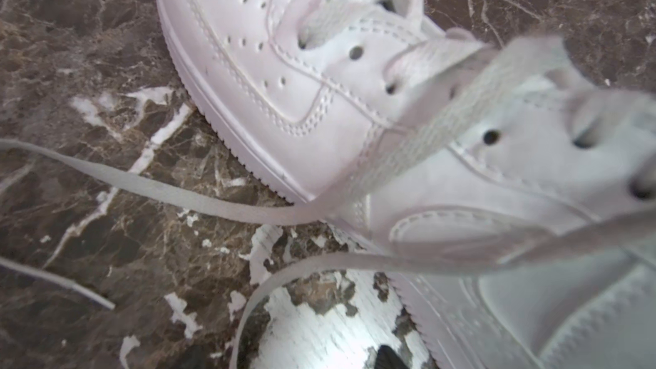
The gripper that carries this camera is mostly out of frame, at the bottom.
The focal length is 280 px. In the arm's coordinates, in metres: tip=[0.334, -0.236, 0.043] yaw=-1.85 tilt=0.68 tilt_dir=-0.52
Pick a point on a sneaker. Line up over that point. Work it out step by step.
Sneaker: pixel (507, 179)
Going straight down, the gripper lands at: (269, 334)
Gap right in the image ≈ 0.044 m
Gap up in the image ≈ 0.048 m
Image right, in the arm's axes = (cos(yaw), sin(yaw)) = (cos(-1.85), sin(-1.85)) = (-0.276, -0.961)
Image up, in the arm's axes = (-sin(yaw), cos(yaw)) = (0.961, -0.276)
Move = gap right × image right + gap up × image up = 0.044 × (-0.276, -0.961) + 0.048 × (0.961, -0.276) = (0.034, -0.056) m
New position = tip + move = (0.334, -0.236) + (0.034, -0.056) = (0.368, -0.292) m
Length of the move = √(0.034² + (-0.056)²) = 0.066 m
Lined up to begin with (within 0.02 m)? 0.066 ≥ 0.02, so no
